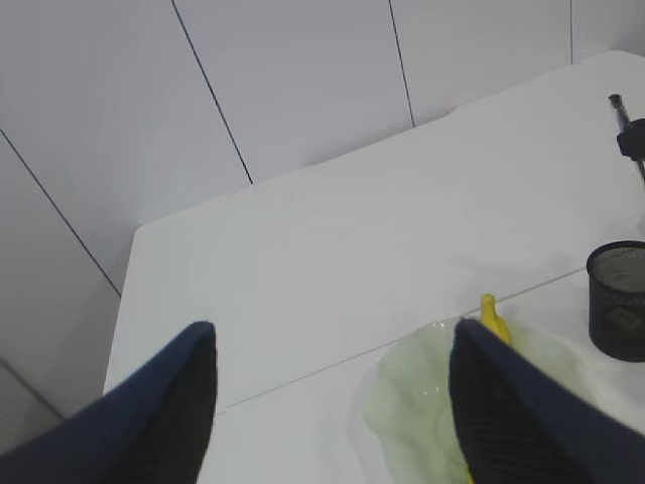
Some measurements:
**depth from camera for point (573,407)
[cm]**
The camera sees point (573,407) at a depth of 8.0 cm.

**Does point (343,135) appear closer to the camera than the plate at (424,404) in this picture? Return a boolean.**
False

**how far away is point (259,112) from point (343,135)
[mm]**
Taking depth into account, point (343,135) and point (259,112) are 199 mm apart.

